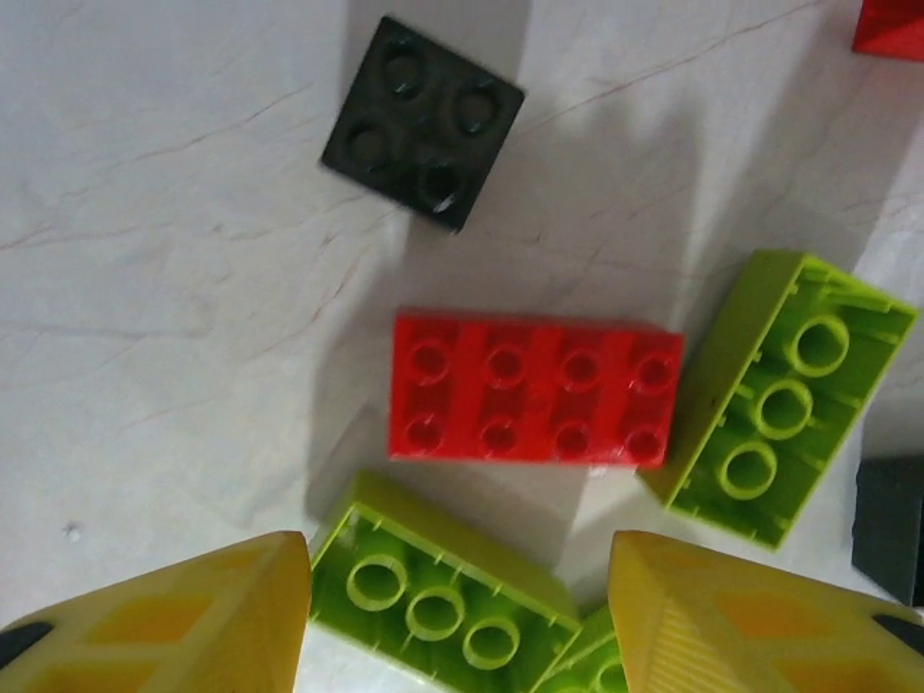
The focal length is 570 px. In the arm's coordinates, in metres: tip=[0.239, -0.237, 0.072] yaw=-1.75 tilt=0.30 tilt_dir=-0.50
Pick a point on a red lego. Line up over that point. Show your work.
Red lego: pixel (485, 386)
Spot straight below the gripper: (436, 450)
Error right in the image ~ 0.009 m
Error up in the image ~ 0.022 m
Image right, in the arm's axes = (cos(yaw), sin(yaw)) = (cos(-1.75), sin(-1.75)) = (-0.178, -0.984)
Image up, in the arm's axes = (-sin(yaw), cos(yaw)) = (0.984, -0.178)
Move = error right * image right + error up * image up = 0.009 * (-0.178, -0.984) + 0.022 * (0.984, -0.178) = (0.020, -0.013) m
Target = tip + move = (0.239, -0.237) + (0.020, -0.013) = (0.259, -0.250) m
Distance to move = sqrt(0.020**2 + (-0.013)**2) = 0.024 m
Already lined up (within 0.02 m)? 0.024 >= 0.02, so no
